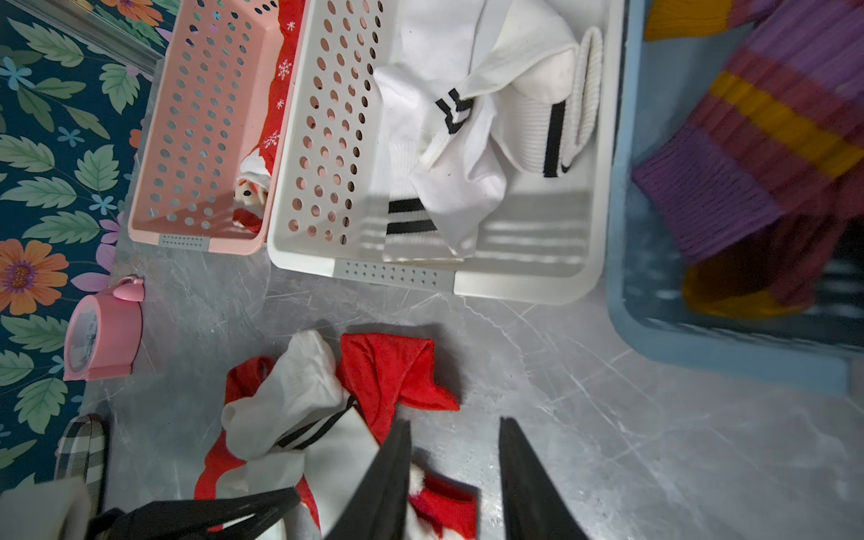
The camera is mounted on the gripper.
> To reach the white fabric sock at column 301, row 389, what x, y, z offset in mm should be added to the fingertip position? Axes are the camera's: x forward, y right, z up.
(161, -123, -49)
